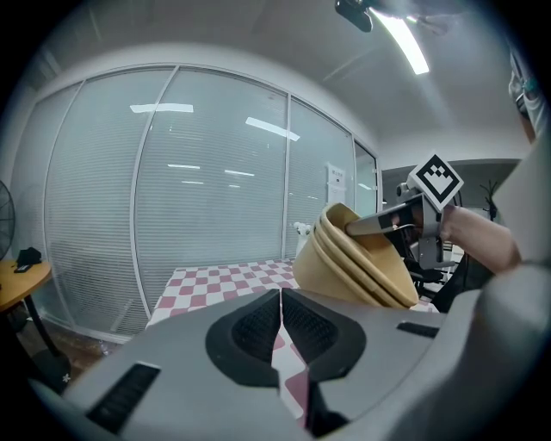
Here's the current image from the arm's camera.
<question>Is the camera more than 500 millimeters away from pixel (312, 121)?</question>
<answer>yes</answer>
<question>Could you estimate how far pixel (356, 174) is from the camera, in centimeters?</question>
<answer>156.8 centimeters</answer>
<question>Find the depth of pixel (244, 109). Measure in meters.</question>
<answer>0.857 meters</answer>
